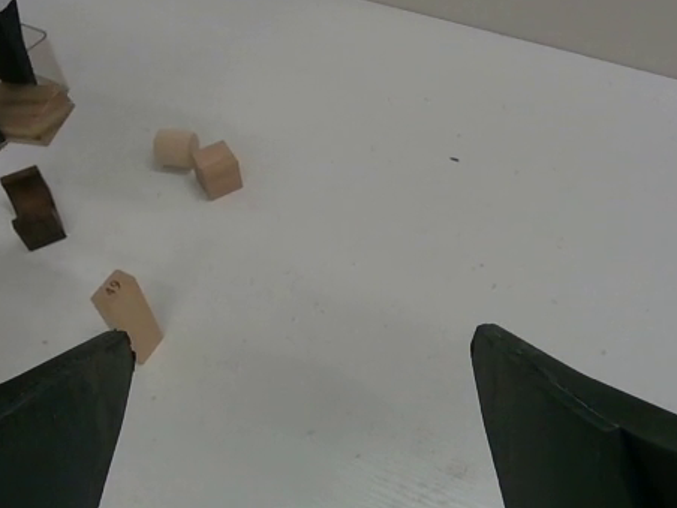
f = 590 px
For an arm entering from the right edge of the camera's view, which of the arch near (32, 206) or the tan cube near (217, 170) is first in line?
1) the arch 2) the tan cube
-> 2)
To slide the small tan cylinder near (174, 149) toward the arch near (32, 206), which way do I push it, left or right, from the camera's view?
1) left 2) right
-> 1)
